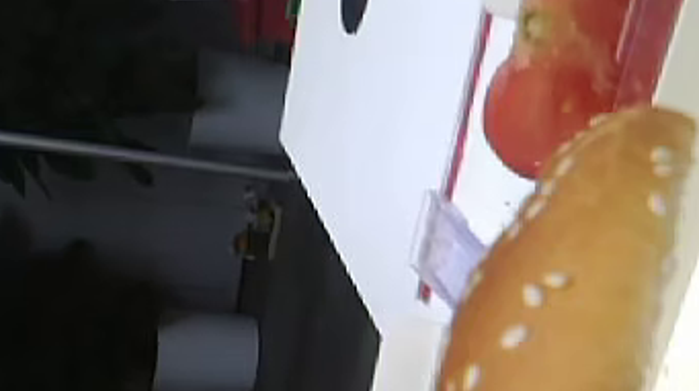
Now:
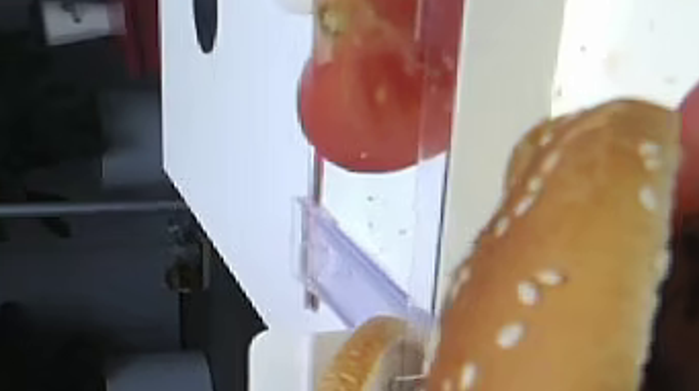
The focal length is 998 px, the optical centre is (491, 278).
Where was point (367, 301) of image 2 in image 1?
hidden
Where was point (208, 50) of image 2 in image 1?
[351, 30]
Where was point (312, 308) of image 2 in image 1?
[423, 299]
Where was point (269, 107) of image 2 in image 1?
[409, 96]
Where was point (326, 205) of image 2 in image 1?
[457, 203]
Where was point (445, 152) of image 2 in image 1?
hidden
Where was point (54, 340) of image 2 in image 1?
[118, 283]
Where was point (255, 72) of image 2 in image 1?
[399, 60]
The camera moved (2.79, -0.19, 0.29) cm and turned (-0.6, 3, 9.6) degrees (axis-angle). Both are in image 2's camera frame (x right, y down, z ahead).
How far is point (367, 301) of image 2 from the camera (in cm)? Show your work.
Match in image 1: hidden, so can't triangulate
Depth ≈ 38.3 cm
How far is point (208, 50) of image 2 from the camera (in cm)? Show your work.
Match in image 1: (351, 30)
Lens distortion: small
Without the rotation = (351, 30) rotated by (0.6, -3, -9.6) degrees = (256, 48)
Shift in x = 256 - 208 = 48 px
Pixels from centre = 256 - 491 = -235 px
Depth = (focal length × move right - pixels from centre × move ahead) / shift = (998 × 2.79 - (-235) × 0.29) / 48 = (2784.42 - (-68.15)) / 48 = 2852.57 / 48 = 59.4 cm
